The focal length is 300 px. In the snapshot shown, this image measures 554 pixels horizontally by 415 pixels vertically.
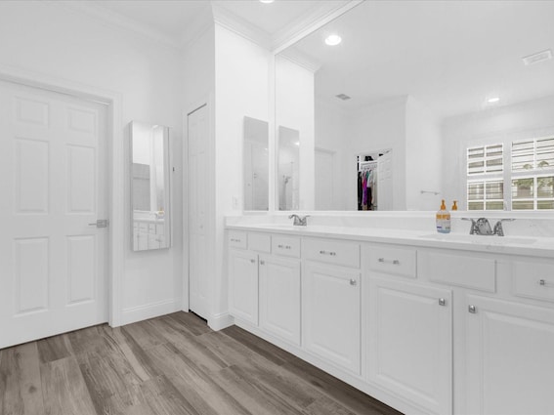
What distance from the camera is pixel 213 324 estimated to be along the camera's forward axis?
268 centimetres

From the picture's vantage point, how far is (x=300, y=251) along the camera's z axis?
80.3 inches

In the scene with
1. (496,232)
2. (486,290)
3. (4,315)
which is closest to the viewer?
(486,290)

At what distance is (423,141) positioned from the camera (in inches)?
78.5

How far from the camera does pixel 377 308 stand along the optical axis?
1.58m

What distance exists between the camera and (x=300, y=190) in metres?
2.80

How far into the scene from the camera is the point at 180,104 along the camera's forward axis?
10.6 feet

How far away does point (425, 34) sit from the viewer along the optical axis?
1.99 meters

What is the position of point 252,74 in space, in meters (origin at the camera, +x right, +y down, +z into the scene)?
(-0.24, -1.31, 2.96)

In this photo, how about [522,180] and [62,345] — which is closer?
[522,180]

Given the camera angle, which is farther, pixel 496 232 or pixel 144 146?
pixel 144 146

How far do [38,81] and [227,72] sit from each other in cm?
150

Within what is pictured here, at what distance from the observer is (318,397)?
5.58ft

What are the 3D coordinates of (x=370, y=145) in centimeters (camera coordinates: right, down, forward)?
(72, -48, 227)

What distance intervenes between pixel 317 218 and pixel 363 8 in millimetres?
1682

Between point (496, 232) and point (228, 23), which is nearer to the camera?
point (496, 232)

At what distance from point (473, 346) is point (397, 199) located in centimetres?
106

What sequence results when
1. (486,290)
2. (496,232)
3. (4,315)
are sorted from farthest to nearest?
(4,315) > (496,232) > (486,290)

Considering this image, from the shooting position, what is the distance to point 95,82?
2713 mm

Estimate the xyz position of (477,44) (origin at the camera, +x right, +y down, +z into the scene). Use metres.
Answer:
(1.18, -0.96, 1.75)

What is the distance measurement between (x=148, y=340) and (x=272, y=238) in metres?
1.35

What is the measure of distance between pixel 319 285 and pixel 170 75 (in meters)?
2.66

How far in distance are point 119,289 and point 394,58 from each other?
2.99m
